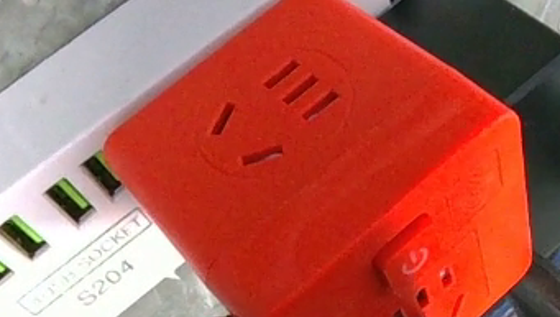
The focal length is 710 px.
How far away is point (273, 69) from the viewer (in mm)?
141

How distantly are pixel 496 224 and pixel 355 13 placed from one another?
4.9 cm

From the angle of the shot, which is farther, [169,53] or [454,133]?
[169,53]

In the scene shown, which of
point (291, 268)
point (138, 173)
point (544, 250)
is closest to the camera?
point (291, 268)

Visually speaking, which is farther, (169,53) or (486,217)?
(169,53)

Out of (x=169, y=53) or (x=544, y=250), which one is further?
(x=544, y=250)

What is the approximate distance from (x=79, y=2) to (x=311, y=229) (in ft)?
0.287

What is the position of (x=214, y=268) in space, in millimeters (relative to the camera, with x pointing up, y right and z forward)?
(-18, -11, 118)

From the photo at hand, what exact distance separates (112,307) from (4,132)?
49mm

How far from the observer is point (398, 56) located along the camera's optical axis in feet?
0.433

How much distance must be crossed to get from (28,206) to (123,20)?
48 mm

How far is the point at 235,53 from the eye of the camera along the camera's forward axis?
14.8 centimetres

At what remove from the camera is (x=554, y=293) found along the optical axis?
158mm

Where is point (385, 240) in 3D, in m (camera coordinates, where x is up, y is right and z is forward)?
(-0.014, 0.018, 0.117)

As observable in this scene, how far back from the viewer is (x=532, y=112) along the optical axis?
0.151 m

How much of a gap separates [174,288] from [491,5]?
0.422 ft

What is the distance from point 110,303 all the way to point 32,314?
1.9cm

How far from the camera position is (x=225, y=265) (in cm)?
11.7

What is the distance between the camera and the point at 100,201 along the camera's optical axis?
6.31 inches

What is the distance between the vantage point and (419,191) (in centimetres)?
11.6

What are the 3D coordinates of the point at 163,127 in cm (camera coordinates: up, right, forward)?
(0.6, -2.2, 14.2)

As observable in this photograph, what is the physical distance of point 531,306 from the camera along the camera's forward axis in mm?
174

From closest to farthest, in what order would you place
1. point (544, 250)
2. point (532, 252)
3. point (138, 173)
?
point (138, 173) → point (532, 252) → point (544, 250)
